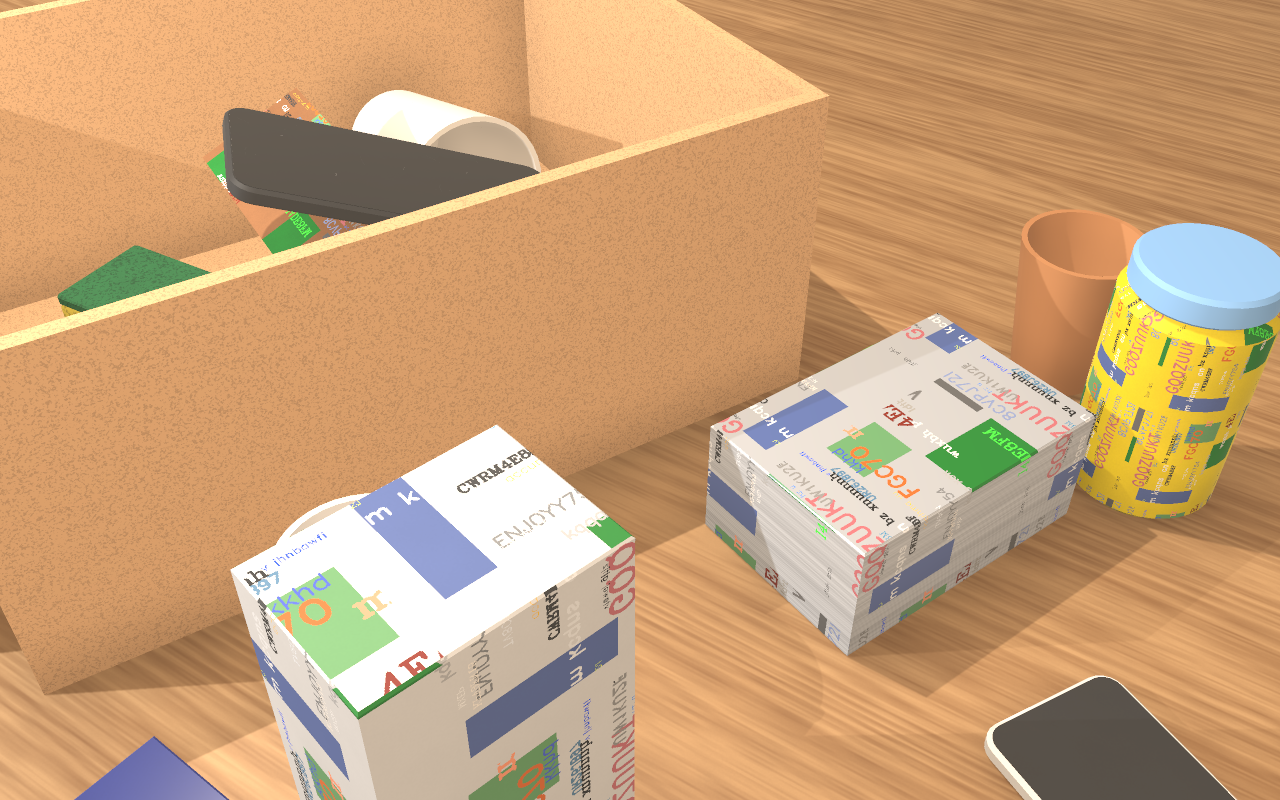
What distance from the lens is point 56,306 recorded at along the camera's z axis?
0.737 m

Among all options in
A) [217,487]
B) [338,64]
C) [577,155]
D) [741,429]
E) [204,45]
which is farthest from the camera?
[577,155]

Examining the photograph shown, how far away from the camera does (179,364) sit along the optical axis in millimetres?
476

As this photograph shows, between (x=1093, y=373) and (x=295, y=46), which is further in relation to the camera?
(x=295, y=46)

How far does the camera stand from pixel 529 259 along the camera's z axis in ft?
1.773

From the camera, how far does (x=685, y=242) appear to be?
1.923ft

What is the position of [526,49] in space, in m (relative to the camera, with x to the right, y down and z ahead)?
(-0.075, -0.231, 0.826)

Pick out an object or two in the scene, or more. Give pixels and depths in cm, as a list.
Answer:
- jar (1177, 367): 54.9 cm
- phone (346, 169): 57.8 cm

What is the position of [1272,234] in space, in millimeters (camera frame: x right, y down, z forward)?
(407, -107, 808)

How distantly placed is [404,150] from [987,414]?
305 mm

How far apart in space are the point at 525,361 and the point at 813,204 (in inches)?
6.52

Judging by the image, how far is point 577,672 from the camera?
38.1cm

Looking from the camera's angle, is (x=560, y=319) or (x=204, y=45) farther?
(x=204, y=45)

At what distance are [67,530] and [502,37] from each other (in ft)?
1.476

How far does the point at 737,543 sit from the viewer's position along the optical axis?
588mm

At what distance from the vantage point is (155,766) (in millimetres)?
445

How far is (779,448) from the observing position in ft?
1.817

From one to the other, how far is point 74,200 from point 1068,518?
570 millimetres
